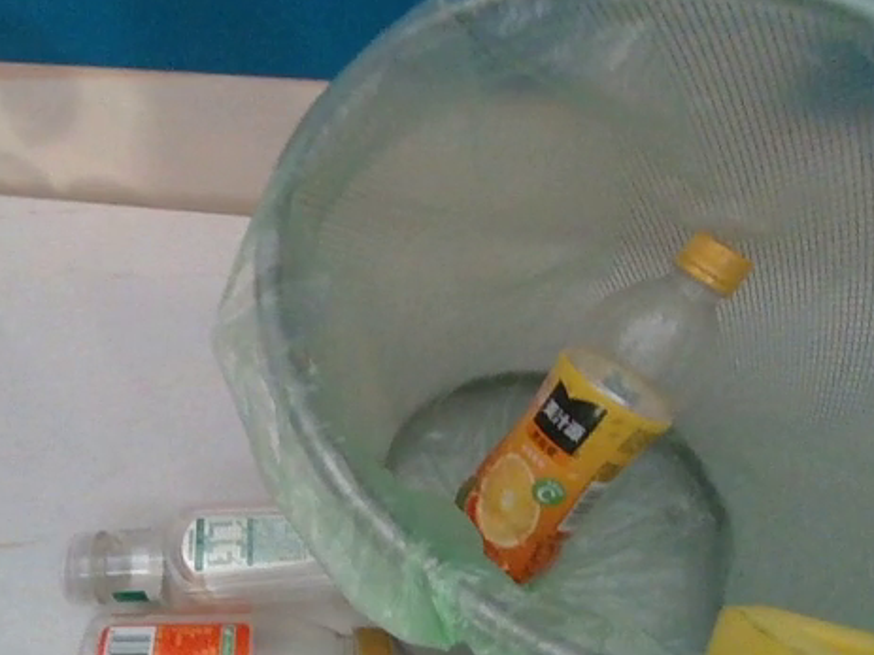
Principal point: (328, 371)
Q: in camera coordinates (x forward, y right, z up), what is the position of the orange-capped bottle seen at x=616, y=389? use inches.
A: 13.7, 5.3, -0.3
